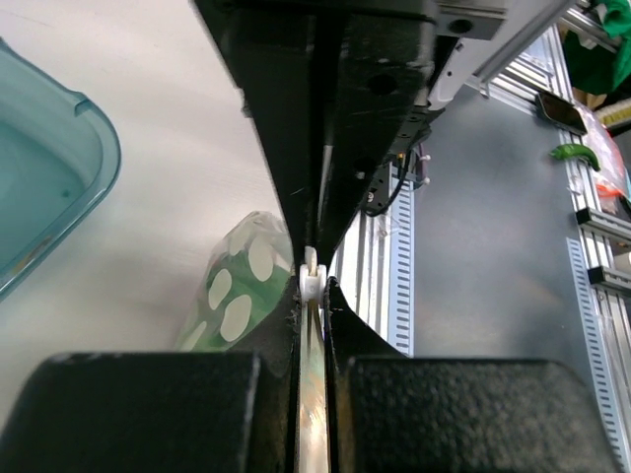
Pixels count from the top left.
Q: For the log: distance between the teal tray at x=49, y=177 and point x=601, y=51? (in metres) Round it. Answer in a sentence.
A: The distance is about 1.46 metres.
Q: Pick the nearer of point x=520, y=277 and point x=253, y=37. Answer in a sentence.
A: Point x=253, y=37 is nearer the lens.
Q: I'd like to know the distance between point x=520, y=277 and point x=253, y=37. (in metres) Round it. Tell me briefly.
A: Around 0.62 metres, point to point.
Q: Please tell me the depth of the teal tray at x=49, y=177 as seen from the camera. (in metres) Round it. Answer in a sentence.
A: It's roughly 0.39 metres from the lens.
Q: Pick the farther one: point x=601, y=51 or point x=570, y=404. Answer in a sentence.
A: That's point x=601, y=51.
